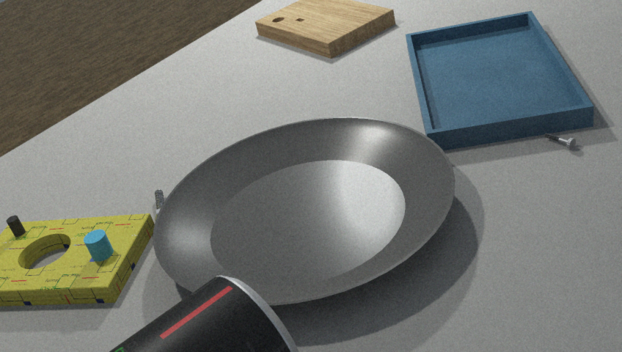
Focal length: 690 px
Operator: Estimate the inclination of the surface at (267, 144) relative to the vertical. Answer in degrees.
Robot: 60
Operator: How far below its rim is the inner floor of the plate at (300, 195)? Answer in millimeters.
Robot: 17
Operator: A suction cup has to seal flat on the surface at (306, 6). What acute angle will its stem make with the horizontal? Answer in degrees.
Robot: 90
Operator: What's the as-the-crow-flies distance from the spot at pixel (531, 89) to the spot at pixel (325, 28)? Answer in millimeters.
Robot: 227
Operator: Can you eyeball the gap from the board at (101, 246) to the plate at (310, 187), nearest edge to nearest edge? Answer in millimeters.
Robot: 16
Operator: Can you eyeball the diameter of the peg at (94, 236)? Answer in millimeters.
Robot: 14
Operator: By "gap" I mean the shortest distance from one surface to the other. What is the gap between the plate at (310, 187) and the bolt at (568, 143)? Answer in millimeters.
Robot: 74
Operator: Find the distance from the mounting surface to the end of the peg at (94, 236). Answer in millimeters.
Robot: 15
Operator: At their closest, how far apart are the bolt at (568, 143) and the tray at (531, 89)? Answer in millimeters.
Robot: 6
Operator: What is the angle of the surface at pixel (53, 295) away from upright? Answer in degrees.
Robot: 0
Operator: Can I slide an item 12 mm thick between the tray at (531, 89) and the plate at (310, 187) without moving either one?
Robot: no
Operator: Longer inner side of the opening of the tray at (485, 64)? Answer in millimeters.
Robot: 164
